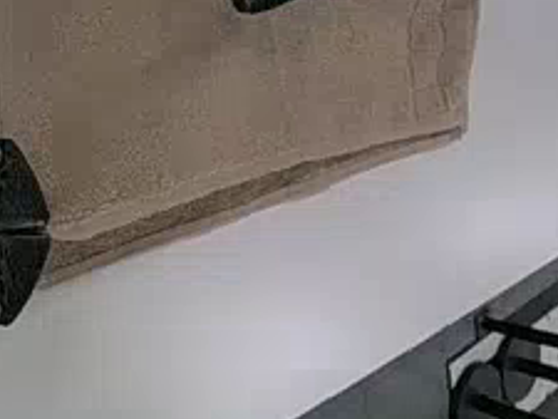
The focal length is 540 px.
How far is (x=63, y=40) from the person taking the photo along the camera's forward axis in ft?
0.88

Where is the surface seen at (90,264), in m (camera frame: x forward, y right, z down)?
(0.290, -0.105, 0.030)

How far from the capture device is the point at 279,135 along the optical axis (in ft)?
1.20

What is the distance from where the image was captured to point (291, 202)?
1.277 ft

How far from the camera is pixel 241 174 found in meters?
0.34

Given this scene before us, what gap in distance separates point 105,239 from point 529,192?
0.47 m

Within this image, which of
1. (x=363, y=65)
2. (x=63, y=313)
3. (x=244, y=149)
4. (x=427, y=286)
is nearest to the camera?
(x=63, y=313)

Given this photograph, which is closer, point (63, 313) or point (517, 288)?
point (63, 313)

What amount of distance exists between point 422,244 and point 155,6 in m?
0.31

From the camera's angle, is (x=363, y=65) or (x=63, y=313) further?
(x=363, y=65)

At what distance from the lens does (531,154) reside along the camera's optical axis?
598 millimetres

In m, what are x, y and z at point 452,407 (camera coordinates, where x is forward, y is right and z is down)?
(2.025, 0.636, 0.735)

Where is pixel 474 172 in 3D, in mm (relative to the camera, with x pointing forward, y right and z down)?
(533, 185, -35)

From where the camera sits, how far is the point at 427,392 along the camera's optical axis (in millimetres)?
1930

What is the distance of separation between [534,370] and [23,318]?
2.27 metres

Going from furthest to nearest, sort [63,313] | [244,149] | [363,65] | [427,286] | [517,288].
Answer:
[517,288], [427,286], [363,65], [244,149], [63,313]

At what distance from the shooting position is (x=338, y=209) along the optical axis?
0.42m

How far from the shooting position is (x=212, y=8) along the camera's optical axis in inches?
12.61

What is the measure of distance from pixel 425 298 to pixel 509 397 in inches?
78.65

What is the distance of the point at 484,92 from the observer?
0.54m

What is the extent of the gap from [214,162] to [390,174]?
0.592ft

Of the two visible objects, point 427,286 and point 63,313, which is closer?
point 63,313

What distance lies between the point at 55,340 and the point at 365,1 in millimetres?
317
